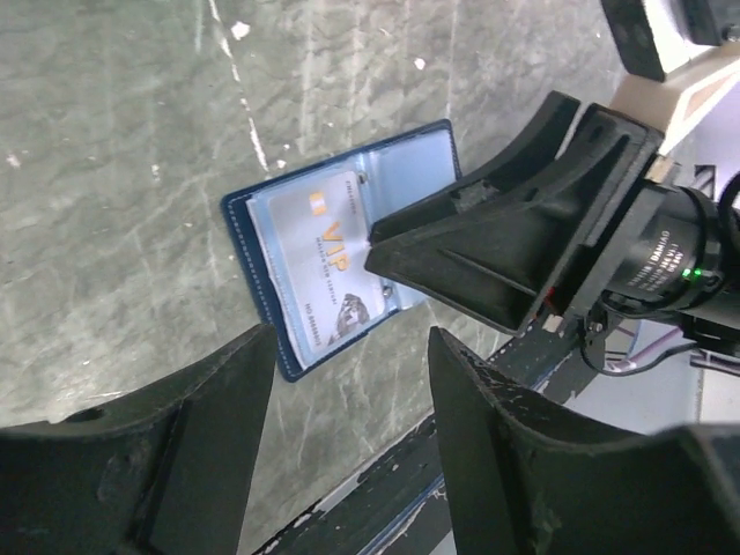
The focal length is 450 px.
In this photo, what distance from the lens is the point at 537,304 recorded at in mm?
207

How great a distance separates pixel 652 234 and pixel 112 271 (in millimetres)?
230

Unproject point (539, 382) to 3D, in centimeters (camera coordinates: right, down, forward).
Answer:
(15.7, 9.4, 41.6)

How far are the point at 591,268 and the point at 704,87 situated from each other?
0.264 ft

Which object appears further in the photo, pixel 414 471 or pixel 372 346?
pixel 414 471

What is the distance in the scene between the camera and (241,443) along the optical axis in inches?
4.48

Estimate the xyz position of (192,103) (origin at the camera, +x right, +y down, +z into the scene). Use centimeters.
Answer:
(-7.5, -7.6, 19.2)

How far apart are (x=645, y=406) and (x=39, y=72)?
743 millimetres

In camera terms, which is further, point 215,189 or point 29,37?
point 215,189

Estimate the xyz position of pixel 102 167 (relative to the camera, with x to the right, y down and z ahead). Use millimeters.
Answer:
(-104, -44, 175)

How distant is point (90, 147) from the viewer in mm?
172

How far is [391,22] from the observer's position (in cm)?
24.9

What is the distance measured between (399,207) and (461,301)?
72 millimetres

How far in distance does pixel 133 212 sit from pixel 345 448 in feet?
0.604

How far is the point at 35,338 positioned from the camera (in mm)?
171

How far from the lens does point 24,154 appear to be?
0.160 meters

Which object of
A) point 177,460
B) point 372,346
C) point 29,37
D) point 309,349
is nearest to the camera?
point 177,460

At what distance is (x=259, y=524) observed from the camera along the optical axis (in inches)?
9.90

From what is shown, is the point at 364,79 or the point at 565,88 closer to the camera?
the point at 364,79

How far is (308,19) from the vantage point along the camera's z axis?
218mm

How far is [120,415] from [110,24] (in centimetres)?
16.2

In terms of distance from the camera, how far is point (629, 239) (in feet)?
0.606

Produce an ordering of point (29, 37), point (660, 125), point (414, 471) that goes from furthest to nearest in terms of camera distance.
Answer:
point (414, 471) > point (660, 125) > point (29, 37)
